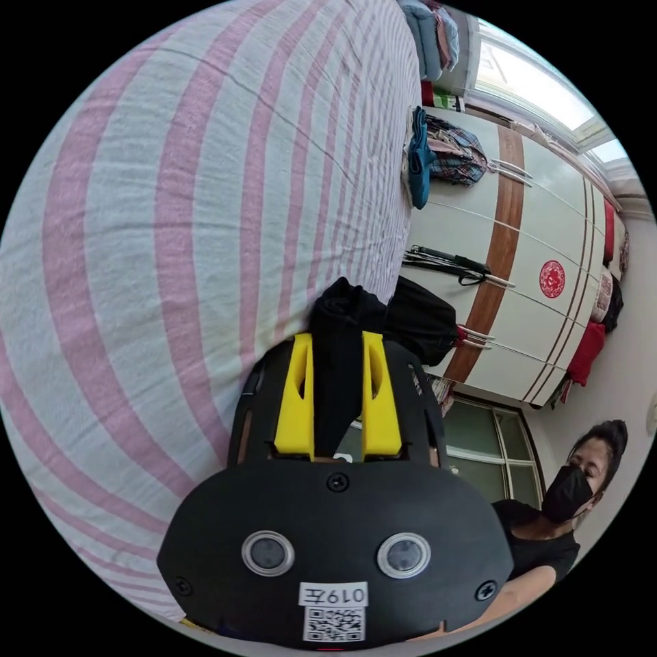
(1) Does the spot at pixel 461,365 or the spot at pixel 452,282 sit farther from the camera?
Solution: the spot at pixel 461,365
(2) i need the depth for the spot at pixel 188,343
Solution: 6.7 cm
(3) Find the real distance, not the image one, between the spot at pixel 198,452 and the spot at pixel 188,343.
Solution: 6.8 cm
